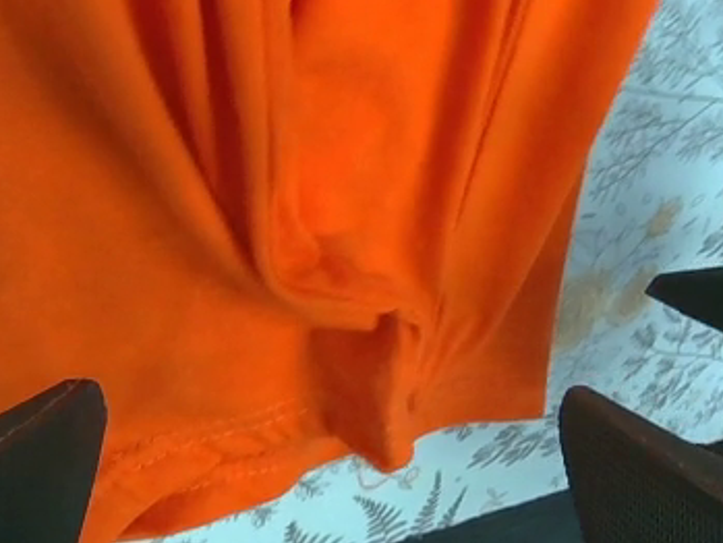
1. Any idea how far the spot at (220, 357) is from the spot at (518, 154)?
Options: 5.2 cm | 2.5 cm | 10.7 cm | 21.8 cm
10.7 cm
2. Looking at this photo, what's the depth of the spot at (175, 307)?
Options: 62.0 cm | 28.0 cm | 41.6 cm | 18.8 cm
18.8 cm
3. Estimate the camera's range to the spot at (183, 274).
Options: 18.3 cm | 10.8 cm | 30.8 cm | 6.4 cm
18.3 cm
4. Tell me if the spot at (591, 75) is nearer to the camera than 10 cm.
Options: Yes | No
No
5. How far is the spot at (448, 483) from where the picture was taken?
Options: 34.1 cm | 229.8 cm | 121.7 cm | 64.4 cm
34.1 cm
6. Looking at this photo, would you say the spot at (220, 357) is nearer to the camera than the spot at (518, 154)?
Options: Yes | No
Yes
